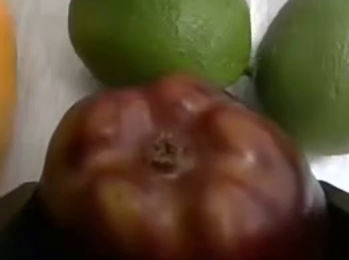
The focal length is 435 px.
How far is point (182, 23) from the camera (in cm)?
11.0
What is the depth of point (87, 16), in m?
0.118
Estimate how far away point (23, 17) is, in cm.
15.3
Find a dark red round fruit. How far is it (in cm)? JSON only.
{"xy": [167, 219], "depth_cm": 7.4}
